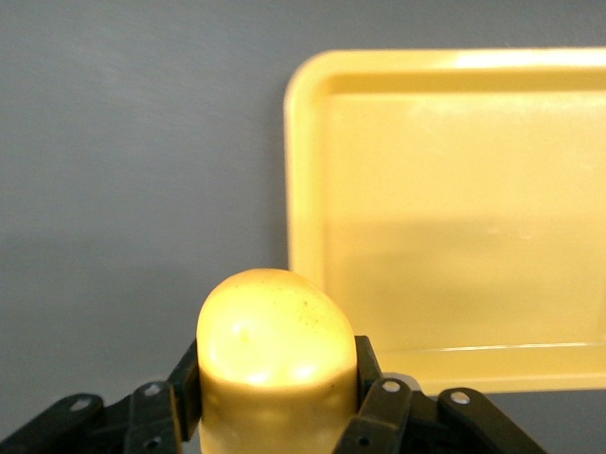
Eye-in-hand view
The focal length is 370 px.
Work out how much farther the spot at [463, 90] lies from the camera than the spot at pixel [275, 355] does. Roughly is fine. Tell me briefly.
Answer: 15 centimeters, approximately.
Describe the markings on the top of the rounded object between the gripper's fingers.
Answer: small brownish specks
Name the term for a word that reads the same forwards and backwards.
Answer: A word that reads the same in both directions is called a palindrome.
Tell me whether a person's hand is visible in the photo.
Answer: No, there is no person's hand in view.
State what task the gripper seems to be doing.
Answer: It seems to be moving a rounded yellow object to or from a tray.
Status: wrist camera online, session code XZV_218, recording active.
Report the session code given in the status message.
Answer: The session code is XZV_218.
